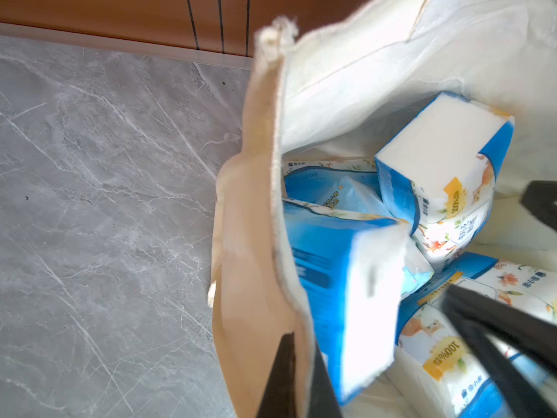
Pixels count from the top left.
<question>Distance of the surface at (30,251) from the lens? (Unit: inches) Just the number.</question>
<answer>12.7</answer>
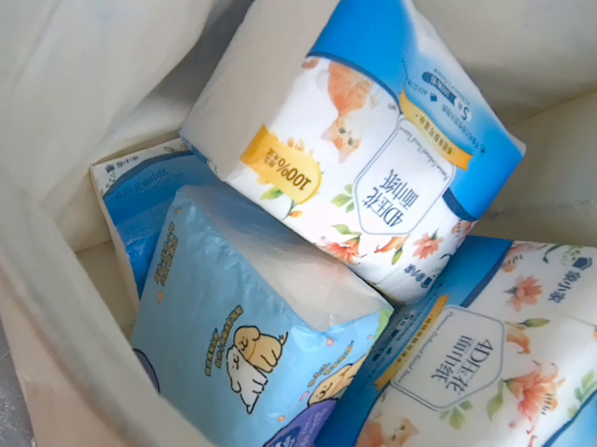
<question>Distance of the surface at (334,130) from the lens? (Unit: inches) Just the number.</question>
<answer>6.5</answer>
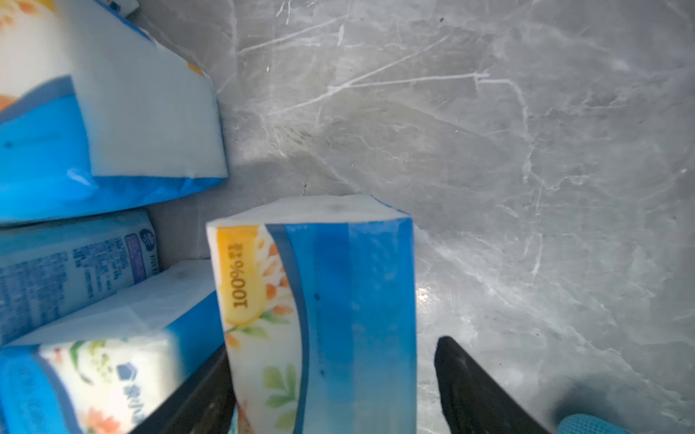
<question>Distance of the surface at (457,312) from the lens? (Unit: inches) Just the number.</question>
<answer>6.6</answer>
